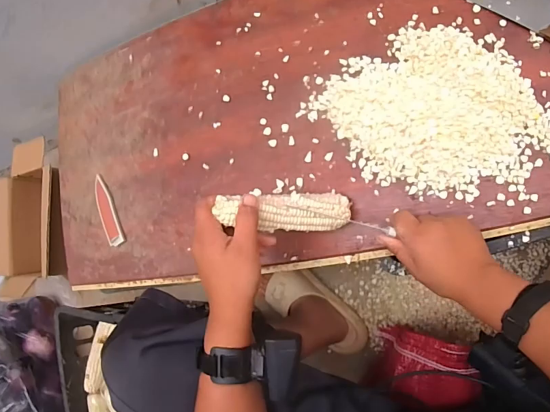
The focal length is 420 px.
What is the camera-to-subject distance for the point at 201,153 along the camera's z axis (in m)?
0.57

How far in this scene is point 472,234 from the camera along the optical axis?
383 mm

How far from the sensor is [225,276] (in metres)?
0.38

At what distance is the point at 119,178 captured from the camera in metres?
0.63

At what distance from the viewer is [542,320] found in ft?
0.99

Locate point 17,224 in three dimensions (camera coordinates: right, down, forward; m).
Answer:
(-0.657, 0.052, 0.914)

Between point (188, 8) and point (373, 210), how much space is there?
422 millimetres

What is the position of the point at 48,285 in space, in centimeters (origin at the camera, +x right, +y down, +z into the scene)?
(-63.9, 22.6, 103.7)

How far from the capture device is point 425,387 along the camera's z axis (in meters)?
0.53

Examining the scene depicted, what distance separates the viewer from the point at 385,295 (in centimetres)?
74.0

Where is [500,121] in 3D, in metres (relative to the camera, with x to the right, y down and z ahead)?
(0.257, -0.096, 0.421)

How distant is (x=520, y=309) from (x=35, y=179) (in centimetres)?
99.6

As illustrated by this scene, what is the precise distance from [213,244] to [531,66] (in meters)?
0.42

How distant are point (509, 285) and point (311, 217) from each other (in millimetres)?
215

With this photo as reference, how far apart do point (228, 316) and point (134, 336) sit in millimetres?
122

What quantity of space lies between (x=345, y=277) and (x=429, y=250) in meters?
0.40

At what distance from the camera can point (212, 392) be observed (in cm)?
36.9

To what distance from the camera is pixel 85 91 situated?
67.3 centimetres
